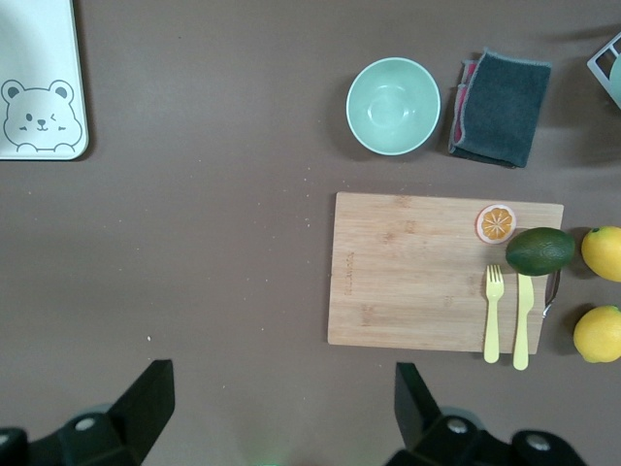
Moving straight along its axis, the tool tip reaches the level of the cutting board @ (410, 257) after 39 cm.
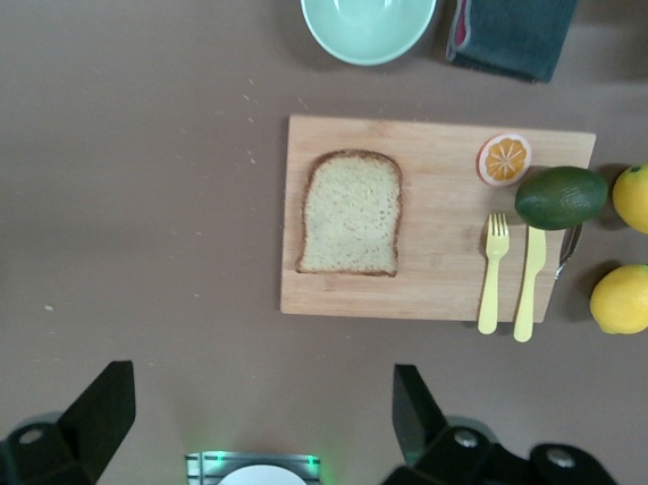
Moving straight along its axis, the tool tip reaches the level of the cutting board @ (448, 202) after 33 cm.
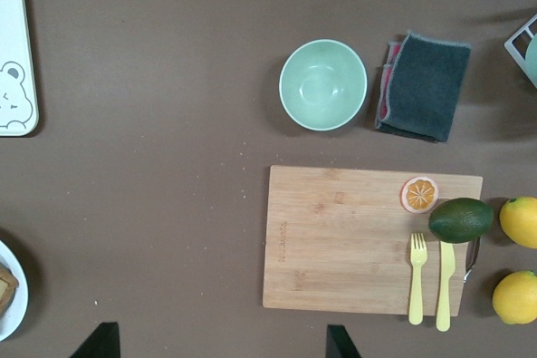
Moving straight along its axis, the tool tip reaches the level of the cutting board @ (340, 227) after 39 cm.
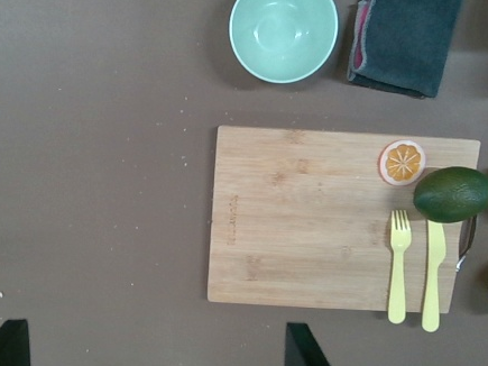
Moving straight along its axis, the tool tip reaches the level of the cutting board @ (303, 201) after 39 cm.
